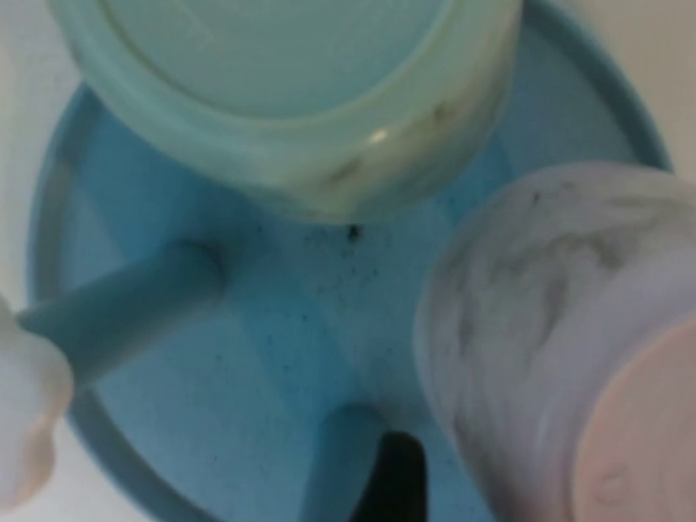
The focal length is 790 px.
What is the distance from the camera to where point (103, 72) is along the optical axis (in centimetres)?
9.8

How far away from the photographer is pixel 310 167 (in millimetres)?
99

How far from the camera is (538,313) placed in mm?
114

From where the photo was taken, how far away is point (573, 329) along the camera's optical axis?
10.2 centimetres

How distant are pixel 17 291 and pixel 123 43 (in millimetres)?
183

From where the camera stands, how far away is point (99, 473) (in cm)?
25.9

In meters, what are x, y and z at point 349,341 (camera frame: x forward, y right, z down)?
(0.250, 0.000, 0.025)

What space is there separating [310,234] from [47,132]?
0.09 metres

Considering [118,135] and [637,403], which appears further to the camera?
[118,135]

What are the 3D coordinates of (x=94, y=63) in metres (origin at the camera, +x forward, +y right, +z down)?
(0.098, -0.031, -0.024)

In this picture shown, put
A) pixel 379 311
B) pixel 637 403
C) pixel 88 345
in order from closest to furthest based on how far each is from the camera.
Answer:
pixel 637 403 → pixel 88 345 → pixel 379 311

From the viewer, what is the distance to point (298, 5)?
3.84 inches

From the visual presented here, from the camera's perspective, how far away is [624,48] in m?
0.24

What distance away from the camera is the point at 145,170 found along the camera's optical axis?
24.9cm

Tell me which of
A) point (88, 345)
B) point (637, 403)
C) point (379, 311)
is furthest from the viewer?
point (379, 311)

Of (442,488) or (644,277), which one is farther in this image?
(442,488)

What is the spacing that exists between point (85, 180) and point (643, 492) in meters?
0.20

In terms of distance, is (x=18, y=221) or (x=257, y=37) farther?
(x=18, y=221)

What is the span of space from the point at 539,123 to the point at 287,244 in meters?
0.09

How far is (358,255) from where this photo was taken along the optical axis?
0.814 feet

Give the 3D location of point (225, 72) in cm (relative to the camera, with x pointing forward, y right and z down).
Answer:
(9.8, -1.5, -2.3)

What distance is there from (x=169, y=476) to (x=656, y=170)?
6.96 inches
